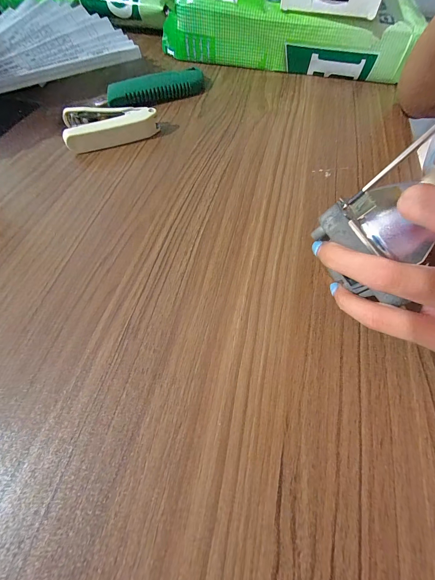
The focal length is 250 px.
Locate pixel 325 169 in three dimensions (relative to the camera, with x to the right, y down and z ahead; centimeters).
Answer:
(10.7, -11.9, 23.1)

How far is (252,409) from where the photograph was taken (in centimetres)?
14.0

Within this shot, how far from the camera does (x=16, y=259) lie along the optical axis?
18.8 centimetres

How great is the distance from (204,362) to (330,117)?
321mm

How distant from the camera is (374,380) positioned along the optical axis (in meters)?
0.145

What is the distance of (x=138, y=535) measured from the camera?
0.390ft

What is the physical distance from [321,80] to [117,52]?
267 millimetres

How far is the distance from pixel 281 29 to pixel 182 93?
0.488 feet

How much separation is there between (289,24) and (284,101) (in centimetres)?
9.2

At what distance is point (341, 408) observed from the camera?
140mm

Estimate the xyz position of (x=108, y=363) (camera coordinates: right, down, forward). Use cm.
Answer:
(-6.5, 4.3, 15.4)

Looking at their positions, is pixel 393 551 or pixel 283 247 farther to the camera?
pixel 283 247

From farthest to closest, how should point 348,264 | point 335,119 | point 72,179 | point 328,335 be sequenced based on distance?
point 335,119 > point 72,179 > point 328,335 > point 348,264

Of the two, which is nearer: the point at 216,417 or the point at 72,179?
the point at 216,417

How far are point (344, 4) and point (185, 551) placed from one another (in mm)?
489

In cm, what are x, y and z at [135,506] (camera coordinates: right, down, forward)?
(-3.8, 10.1, 12.4)

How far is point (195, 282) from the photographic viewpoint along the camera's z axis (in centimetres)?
17.7

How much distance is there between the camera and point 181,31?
317 mm

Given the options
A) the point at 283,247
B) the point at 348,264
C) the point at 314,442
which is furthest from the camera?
the point at 283,247

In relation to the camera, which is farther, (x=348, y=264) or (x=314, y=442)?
(x=314, y=442)

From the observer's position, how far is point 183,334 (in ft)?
0.527

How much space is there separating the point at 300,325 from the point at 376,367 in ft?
0.163

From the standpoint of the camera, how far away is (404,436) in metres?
0.132
